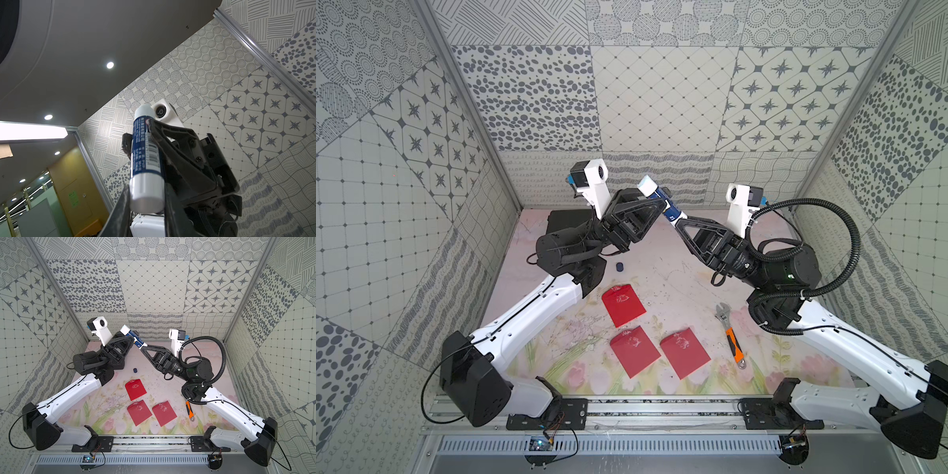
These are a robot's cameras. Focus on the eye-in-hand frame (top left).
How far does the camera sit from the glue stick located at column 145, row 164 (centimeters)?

Around 9.2cm.

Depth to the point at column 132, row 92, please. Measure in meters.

It's roughly 0.736m from the lens.

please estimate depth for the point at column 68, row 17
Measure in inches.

Maybe 53.4in.

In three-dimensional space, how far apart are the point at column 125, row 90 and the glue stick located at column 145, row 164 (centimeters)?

Looks like 69.7cm.

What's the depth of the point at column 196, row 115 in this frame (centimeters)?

The depth is 69.2cm.

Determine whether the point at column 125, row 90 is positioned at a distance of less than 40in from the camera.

yes

